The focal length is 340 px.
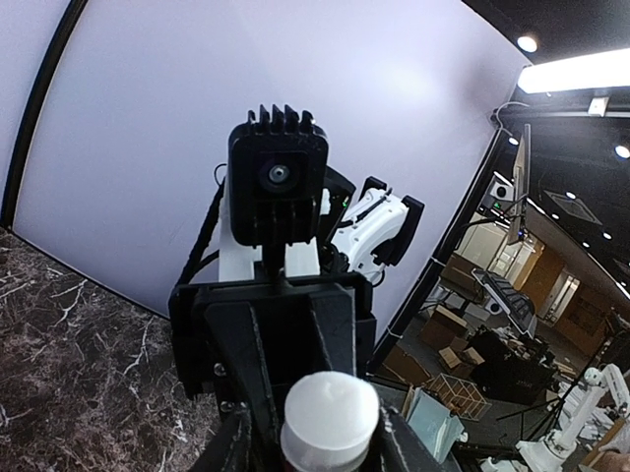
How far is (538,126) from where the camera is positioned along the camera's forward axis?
20.82 inches

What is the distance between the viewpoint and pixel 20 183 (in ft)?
2.051

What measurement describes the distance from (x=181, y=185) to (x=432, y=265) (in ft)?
1.896

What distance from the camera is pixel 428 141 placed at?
67.0 cm

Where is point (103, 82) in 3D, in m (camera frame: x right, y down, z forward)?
(-0.440, -0.337, 0.588)

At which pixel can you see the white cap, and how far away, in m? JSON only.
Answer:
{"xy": [330, 418], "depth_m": 0.066}

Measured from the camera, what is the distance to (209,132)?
0.639 metres

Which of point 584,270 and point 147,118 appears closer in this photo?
point 147,118

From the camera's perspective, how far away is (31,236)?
0.664 m

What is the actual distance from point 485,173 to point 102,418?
861 millimetres

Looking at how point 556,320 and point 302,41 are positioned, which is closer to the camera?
point 302,41

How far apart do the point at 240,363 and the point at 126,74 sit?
71.3cm

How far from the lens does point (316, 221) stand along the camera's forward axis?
0.142 metres

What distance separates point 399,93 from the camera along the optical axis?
640 millimetres

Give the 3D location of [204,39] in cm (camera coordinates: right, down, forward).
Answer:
(-20.9, -40.2, 58.6)

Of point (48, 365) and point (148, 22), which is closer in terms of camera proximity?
point (48, 365)

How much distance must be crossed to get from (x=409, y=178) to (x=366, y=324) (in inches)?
22.93

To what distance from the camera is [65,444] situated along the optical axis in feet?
0.963
